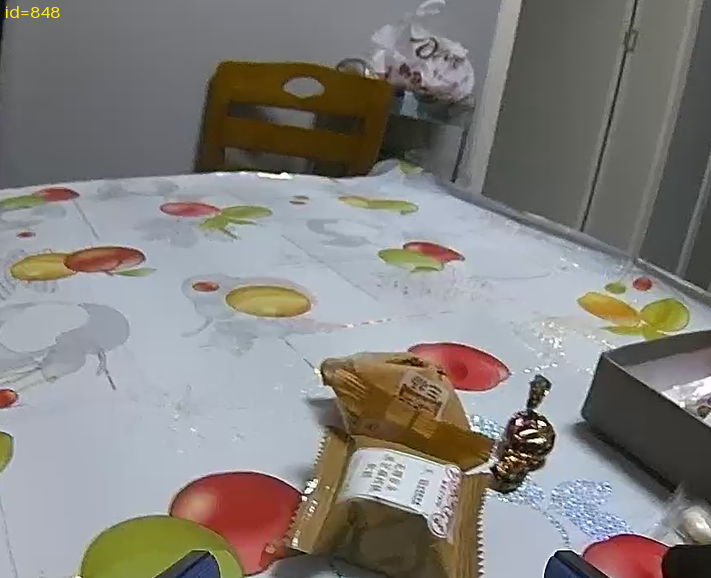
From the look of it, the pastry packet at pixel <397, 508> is 7 in from the camera.
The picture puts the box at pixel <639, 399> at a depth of 11 in.
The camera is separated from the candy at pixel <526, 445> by 10 in.
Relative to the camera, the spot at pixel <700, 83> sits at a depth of 86 in.
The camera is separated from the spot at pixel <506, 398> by 13 in.
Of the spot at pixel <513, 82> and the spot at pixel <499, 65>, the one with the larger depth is the spot at pixel <513, 82>.
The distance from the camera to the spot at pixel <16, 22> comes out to 46 in.
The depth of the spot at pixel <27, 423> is 10 in.
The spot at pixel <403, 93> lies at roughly 56 in from the camera.
